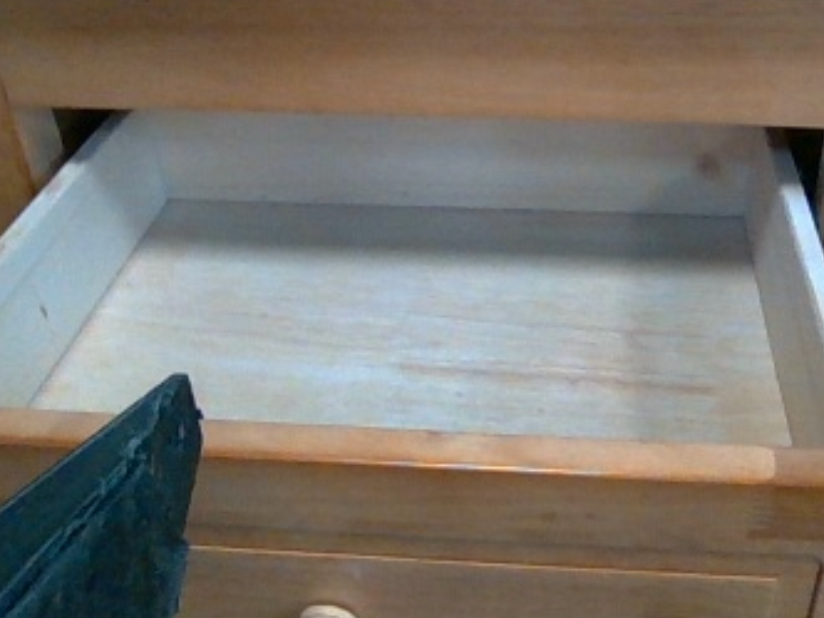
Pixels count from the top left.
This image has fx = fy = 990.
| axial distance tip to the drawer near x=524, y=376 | 0.265m |
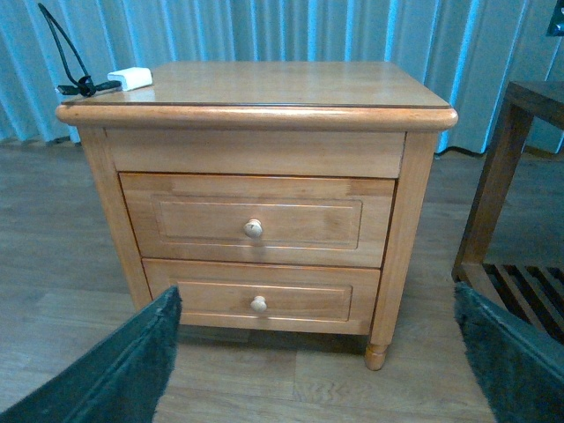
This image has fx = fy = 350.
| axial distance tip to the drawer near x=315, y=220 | 0.343m |
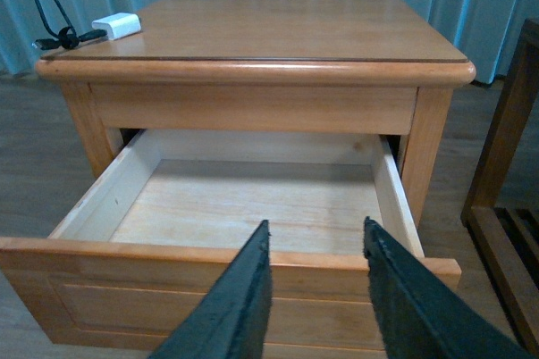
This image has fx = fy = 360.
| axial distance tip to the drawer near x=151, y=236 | 0.241m |
